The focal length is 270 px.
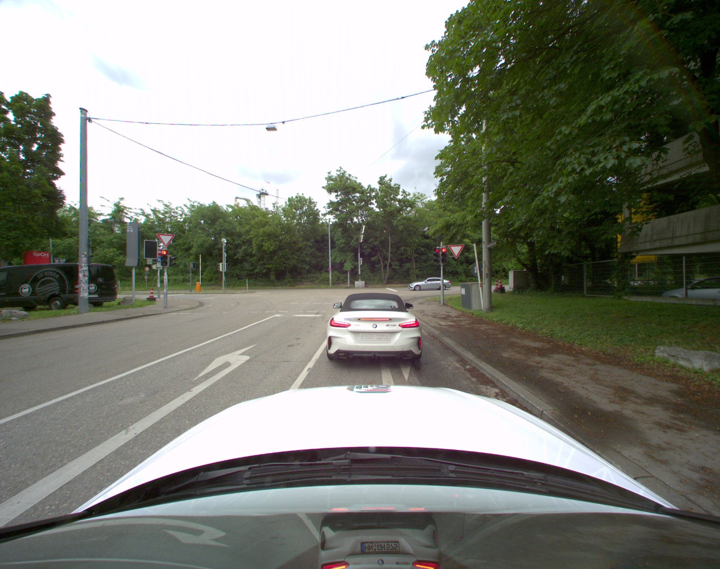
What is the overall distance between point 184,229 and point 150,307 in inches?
1590

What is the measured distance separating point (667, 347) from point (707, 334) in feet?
7.25

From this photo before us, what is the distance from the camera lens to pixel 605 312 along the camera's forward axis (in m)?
8.42

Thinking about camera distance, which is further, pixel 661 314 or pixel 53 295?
pixel 53 295

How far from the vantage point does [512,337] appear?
258 inches

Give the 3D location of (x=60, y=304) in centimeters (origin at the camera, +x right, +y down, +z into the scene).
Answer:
(-1465, 102, 1298)

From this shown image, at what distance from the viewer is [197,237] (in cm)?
3950

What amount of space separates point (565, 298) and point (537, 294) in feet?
11.2

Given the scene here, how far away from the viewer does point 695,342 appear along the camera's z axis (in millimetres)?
4819

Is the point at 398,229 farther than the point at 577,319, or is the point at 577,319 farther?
the point at 398,229

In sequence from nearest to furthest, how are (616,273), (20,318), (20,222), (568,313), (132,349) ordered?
(132,349), (568,313), (20,318), (616,273), (20,222)

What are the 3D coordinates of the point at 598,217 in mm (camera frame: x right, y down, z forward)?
(15813, -4397, 18239)

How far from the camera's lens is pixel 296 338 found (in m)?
7.36

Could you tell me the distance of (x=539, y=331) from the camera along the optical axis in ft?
22.8

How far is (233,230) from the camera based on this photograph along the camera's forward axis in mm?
38750

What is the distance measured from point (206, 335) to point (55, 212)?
2056cm

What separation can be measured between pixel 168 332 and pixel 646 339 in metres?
12.1

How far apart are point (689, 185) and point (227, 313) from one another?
16891 millimetres

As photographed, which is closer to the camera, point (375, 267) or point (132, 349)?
point (132, 349)

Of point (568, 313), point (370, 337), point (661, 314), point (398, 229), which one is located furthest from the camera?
point (398, 229)

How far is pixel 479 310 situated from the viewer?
11281mm

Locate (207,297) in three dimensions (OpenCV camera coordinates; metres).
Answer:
(-14.72, 1.30, 25.13)

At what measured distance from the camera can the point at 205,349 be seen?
244 inches
